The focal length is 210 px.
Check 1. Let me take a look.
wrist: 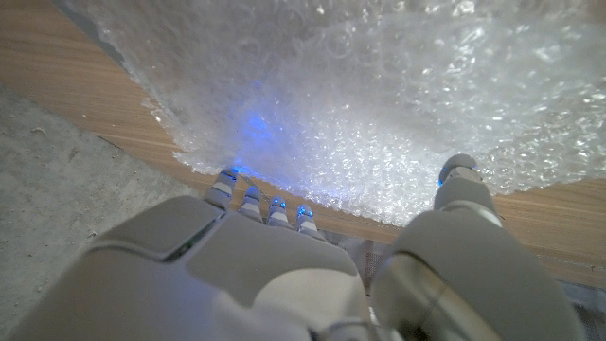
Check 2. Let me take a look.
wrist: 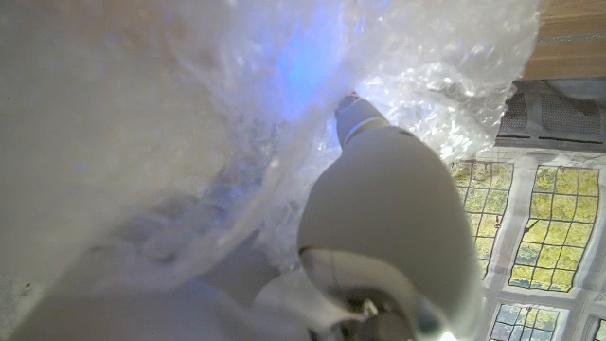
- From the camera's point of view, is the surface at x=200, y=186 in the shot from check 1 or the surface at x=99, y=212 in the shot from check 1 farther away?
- the surface at x=200, y=186 in the shot from check 1
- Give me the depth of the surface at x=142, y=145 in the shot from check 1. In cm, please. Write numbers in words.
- thirty-two centimetres
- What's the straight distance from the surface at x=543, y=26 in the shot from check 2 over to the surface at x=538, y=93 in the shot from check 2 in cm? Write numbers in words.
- thirty-eight centimetres
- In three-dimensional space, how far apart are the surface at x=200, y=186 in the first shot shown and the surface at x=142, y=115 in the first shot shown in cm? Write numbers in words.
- thirty centimetres
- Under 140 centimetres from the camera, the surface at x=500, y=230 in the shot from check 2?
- yes
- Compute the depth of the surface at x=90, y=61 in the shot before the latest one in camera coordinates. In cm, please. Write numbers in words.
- seventeen centimetres
